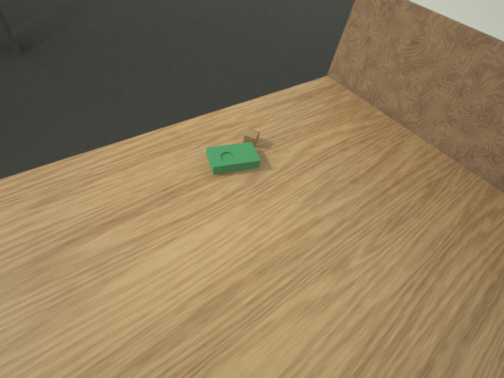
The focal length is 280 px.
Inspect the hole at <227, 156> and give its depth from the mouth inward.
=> 0.4 cm
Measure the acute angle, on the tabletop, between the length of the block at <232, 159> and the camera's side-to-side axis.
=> 19 deg
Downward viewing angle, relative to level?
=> 49 deg
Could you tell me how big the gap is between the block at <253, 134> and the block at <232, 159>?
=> 0.9 cm
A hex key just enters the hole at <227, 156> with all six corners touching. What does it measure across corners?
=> 2.9 cm
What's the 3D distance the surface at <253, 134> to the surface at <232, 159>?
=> 8.6 cm
